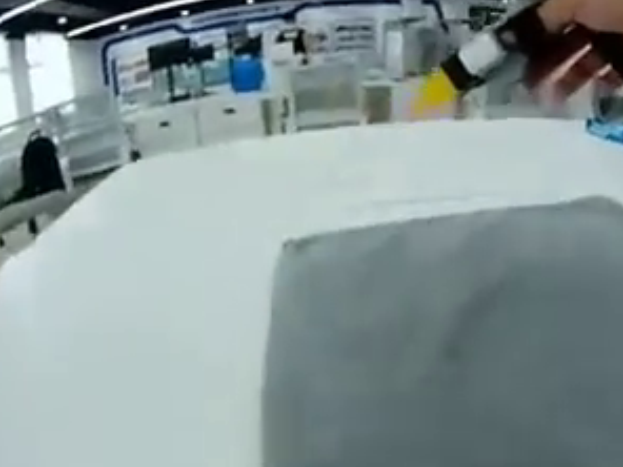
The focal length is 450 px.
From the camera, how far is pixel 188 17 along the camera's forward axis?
239.73 inches

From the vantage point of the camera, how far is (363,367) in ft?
0.816

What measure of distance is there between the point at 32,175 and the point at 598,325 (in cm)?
277.9

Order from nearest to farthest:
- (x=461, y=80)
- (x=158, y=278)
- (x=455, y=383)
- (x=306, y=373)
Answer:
1. (x=455, y=383)
2. (x=306, y=373)
3. (x=461, y=80)
4. (x=158, y=278)

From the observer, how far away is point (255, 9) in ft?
19.806

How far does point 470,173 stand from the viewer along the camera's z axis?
1.997 ft

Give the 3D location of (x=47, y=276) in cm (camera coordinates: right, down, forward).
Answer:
(-31.3, 3.7, 45.7)

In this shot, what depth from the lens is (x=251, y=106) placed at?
8.696 feet

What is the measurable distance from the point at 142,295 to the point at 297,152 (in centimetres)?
53.0

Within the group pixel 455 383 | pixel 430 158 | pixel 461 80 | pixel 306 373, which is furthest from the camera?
pixel 430 158

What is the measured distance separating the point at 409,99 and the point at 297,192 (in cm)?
235.5

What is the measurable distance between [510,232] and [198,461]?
1.125 feet

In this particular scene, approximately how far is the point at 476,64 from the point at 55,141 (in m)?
2.841

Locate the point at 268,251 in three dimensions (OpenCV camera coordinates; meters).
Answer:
(-0.041, 0.016, 0.423)

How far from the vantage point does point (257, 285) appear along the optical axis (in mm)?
362

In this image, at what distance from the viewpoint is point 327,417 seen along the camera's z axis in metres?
0.215

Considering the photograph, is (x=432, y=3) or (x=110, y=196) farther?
(x=432, y=3)

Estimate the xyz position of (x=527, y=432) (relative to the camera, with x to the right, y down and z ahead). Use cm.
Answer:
(10.3, 9.5, 18.2)

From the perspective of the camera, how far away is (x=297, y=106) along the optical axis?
8.950ft

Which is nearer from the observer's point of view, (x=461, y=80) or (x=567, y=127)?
(x=461, y=80)

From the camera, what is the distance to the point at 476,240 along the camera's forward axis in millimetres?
391

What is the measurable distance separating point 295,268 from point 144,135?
2594 mm
